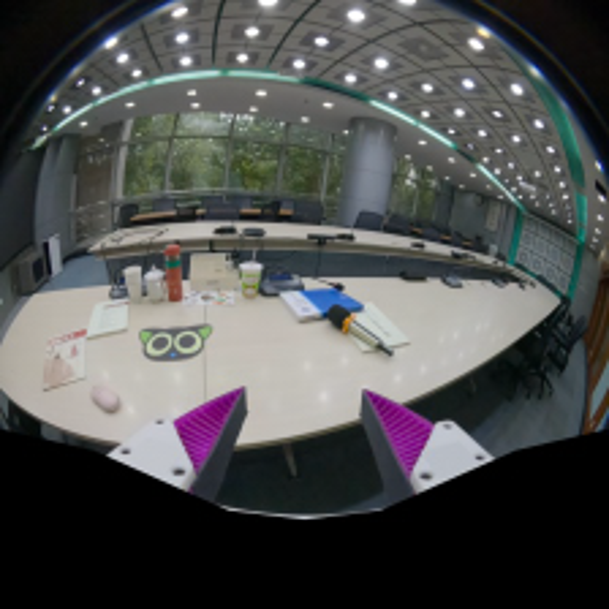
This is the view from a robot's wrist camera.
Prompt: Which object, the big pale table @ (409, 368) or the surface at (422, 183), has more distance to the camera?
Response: the surface at (422, 183)

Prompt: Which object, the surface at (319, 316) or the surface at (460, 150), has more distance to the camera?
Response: the surface at (460, 150)

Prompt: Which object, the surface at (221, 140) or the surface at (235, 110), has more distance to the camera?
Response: the surface at (221, 140)

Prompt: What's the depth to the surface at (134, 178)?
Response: 3.64 m

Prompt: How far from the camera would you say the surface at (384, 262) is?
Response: 3.73 m

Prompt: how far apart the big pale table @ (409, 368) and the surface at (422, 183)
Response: 8.35 m

